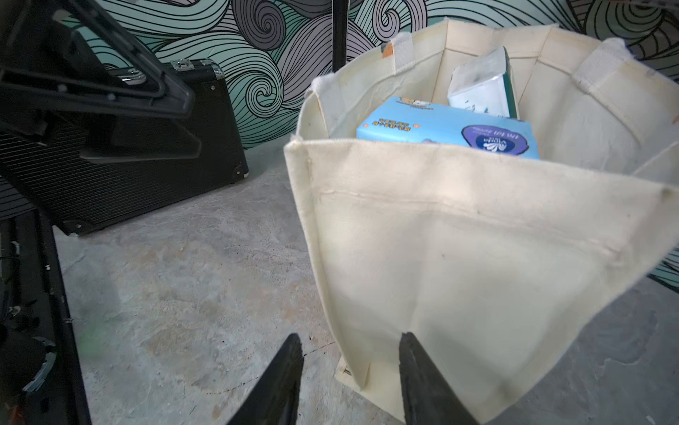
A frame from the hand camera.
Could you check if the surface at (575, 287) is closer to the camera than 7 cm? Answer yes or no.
No
